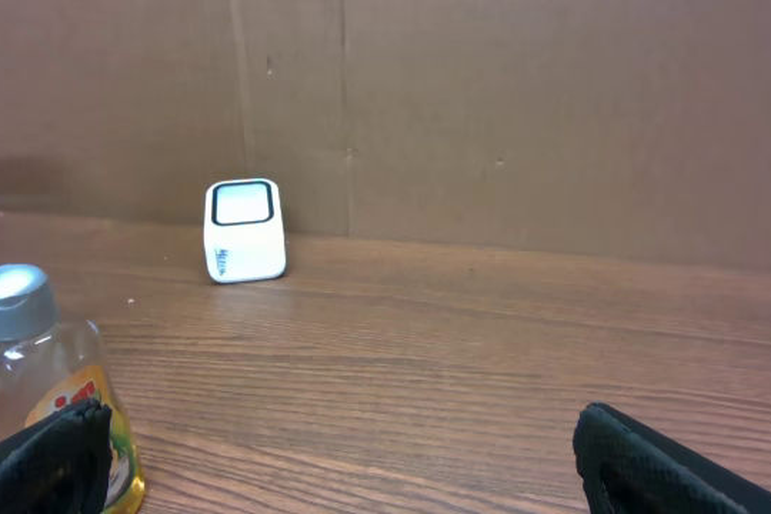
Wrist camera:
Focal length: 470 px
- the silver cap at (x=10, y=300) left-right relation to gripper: Left
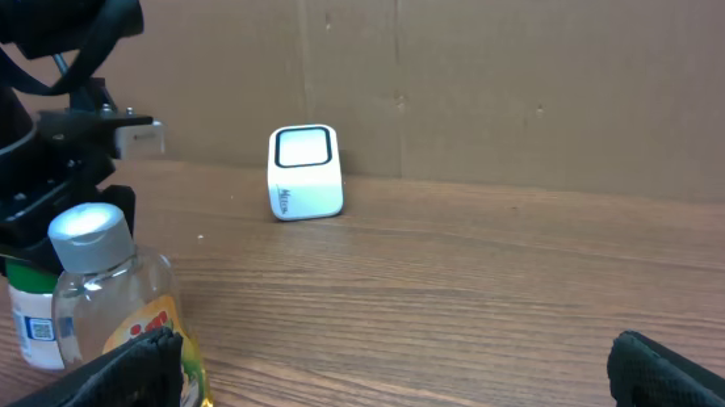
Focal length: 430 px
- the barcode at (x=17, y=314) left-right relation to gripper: Left
